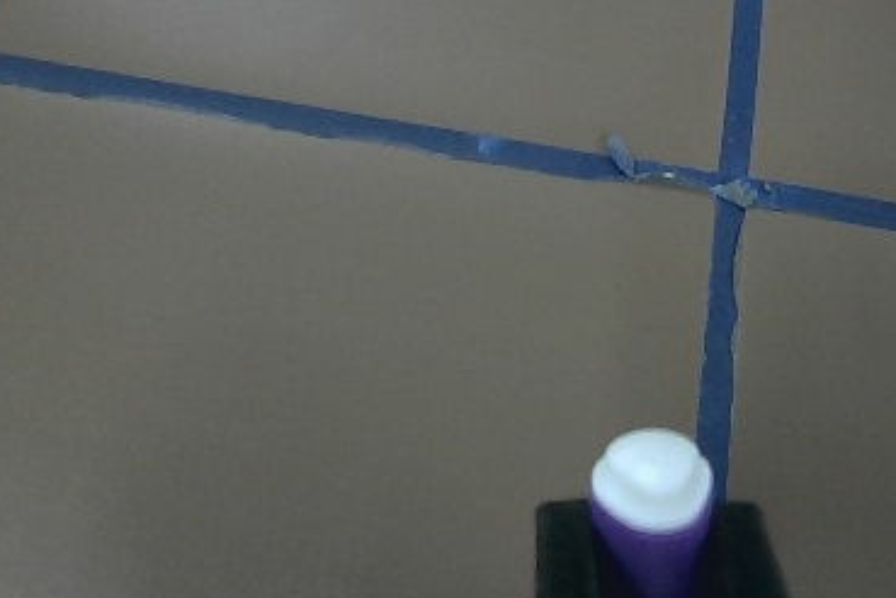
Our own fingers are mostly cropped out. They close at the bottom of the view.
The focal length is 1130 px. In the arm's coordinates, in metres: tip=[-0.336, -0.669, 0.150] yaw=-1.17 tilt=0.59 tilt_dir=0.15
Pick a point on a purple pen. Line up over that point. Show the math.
Purple pen: pixel (654, 475)
Spot straight below the gripper: (647, 573)
Offset right in the picture ≈ -0.005 m
Offset up in the picture ≈ 0.009 m
Picture right, in the arm's axes = (cos(yaw), sin(yaw)) = (cos(-1.17), sin(-1.17)) = (0.390, -0.921)
Picture up, in the arm's axes = (-sin(yaw), cos(yaw)) = (0.921, 0.390)
Move = offset right * picture right + offset up * picture up = -0.005 * (0.390, -0.921) + 0.009 * (0.921, 0.390) = (0.006, 0.008) m
Goal = tip + move = (-0.336, -0.669) + (0.006, 0.008) = (-0.330, -0.661) m
Length of the move = sqrt(0.006^2 + 0.008^2) = 0.010 m
Lined up before moving (within 0.02 m)? 0.010 < 0.02, so yes
